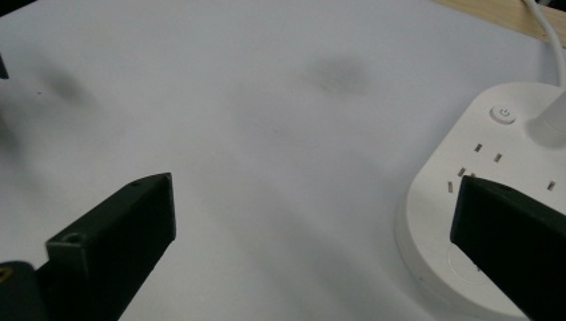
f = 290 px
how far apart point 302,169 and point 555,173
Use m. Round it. 0.16 metres
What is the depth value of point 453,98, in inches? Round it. 10 inches
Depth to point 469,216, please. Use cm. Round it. 9 centimetres
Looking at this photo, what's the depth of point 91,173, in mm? 252 millimetres
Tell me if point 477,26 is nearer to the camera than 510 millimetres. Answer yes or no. Yes
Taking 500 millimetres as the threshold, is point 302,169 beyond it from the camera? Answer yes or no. No
